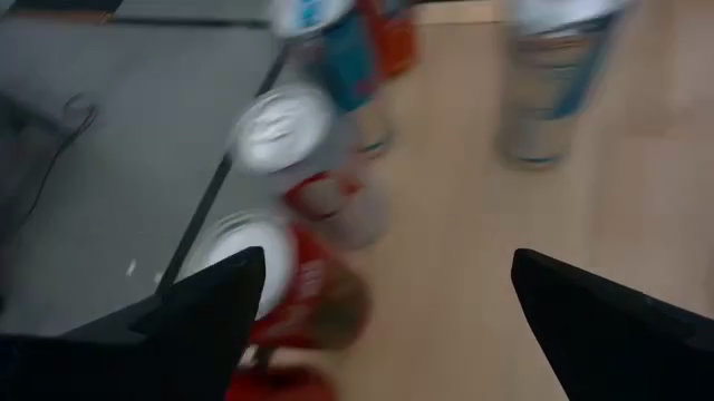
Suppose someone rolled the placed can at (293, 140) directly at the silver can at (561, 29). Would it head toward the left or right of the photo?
Right.

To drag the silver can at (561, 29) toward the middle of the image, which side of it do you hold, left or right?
Left.

